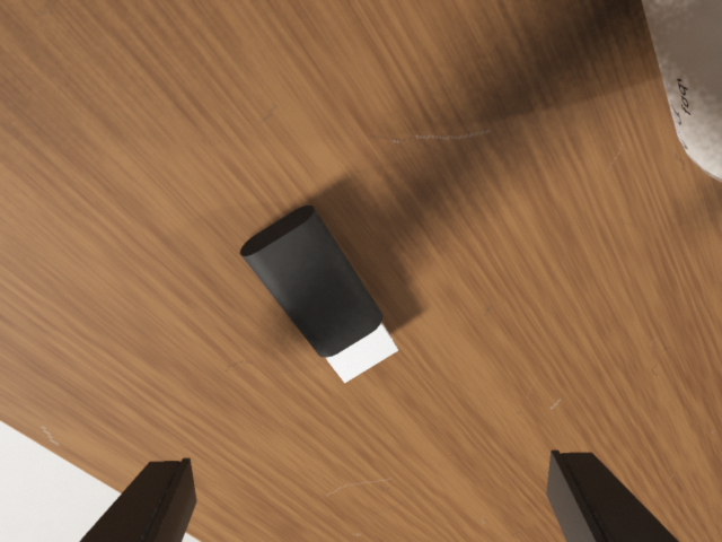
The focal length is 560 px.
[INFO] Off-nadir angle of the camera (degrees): 31
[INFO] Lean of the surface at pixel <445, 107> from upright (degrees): 90
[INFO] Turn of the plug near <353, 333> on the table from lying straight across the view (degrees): 62
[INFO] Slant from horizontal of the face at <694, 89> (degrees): 83
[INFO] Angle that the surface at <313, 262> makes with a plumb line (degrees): 90
